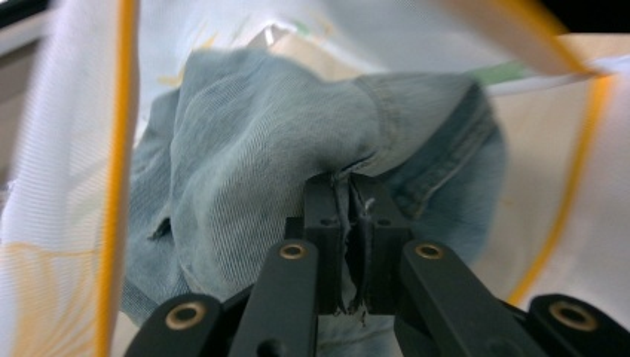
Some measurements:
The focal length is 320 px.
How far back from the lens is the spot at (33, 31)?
roughly 1.154 m
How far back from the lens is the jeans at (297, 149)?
roughly 0.092 m
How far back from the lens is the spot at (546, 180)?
roughly 0.217 m
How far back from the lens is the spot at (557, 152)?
roughly 0.230 m
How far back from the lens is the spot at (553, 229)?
roughly 0.191 m
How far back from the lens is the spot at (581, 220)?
roughly 0.190 m
